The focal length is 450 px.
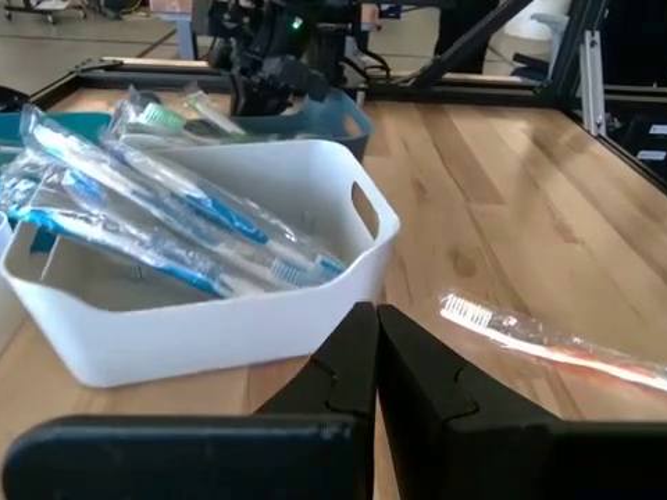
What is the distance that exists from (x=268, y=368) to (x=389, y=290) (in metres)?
0.11

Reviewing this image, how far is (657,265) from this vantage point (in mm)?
373

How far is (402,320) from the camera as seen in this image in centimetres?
9.6

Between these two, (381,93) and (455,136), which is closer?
(455,136)

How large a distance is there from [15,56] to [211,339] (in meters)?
4.99

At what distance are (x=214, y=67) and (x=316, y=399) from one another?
0.48m

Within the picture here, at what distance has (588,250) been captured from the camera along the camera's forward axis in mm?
388

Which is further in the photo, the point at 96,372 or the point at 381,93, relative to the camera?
the point at 381,93

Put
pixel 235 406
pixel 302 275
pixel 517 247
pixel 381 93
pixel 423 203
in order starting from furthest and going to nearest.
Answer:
pixel 381 93, pixel 423 203, pixel 517 247, pixel 302 275, pixel 235 406

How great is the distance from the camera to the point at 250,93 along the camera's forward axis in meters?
0.43

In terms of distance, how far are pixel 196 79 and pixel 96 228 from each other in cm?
51.3

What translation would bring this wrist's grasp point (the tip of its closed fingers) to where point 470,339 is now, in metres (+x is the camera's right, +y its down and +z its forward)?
(0.079, 0.039, 0.184)

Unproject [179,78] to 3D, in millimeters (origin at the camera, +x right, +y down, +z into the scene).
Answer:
(-236, -263, 690)

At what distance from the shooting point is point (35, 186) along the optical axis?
0.25 m

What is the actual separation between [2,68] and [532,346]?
4738mm

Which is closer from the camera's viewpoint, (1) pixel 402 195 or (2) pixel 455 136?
(1) pixel 402 195

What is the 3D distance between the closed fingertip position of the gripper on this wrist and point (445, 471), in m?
0.05

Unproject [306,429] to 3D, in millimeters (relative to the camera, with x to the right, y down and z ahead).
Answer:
(-2, 14, 35)

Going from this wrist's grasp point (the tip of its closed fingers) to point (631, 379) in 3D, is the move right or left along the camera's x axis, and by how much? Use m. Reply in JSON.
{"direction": "right", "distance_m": 0.172}

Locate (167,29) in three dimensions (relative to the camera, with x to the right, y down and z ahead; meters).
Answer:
(-1.853, -2.455, 5.004)

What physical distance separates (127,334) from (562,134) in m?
0.61

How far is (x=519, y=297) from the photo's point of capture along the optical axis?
0.33 meters

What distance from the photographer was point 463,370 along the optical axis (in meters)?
0.07

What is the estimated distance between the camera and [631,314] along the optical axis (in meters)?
0.32

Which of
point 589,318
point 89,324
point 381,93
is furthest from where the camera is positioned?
point 381,93

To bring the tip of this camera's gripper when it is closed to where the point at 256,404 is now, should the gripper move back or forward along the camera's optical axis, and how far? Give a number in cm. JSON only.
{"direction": "forward", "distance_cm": 13.6}

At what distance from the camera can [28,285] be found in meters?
0.20
